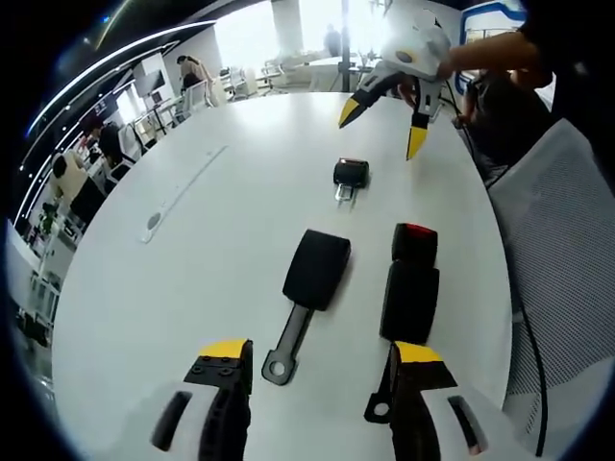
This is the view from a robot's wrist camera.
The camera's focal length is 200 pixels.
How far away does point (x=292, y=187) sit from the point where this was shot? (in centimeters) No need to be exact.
Its depth is about 29 centimeters.

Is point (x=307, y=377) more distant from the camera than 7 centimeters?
Yes

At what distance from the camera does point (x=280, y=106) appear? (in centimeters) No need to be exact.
Somewhere near 53 centimeters.

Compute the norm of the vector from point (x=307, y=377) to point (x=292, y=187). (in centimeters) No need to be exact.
The distance is about 24 centimeters.

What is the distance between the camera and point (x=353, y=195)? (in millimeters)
Somewhere near 270 millimeters.

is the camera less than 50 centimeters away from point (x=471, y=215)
Yes

